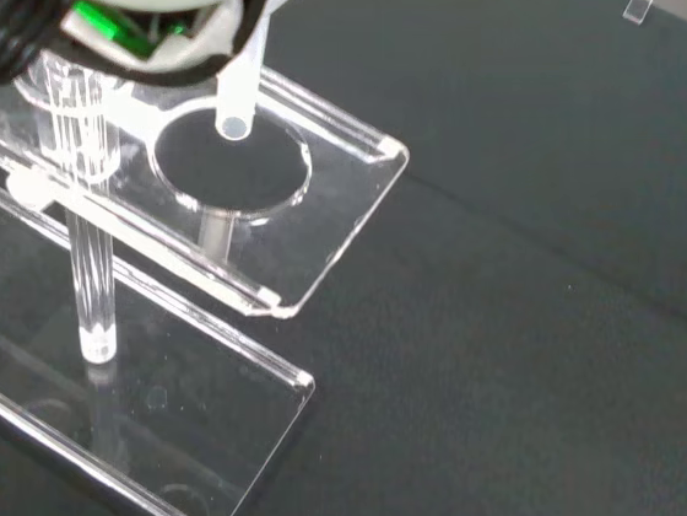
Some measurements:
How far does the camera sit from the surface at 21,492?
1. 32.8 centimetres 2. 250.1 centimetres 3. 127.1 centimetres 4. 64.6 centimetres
1
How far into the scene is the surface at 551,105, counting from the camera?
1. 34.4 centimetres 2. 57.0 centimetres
2
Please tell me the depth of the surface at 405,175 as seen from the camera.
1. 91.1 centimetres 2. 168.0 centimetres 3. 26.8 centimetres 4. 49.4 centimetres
4
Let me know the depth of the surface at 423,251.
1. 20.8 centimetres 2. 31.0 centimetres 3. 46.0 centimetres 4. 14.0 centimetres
3
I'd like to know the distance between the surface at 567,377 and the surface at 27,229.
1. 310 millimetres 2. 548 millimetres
1
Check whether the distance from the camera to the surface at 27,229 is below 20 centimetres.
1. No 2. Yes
1
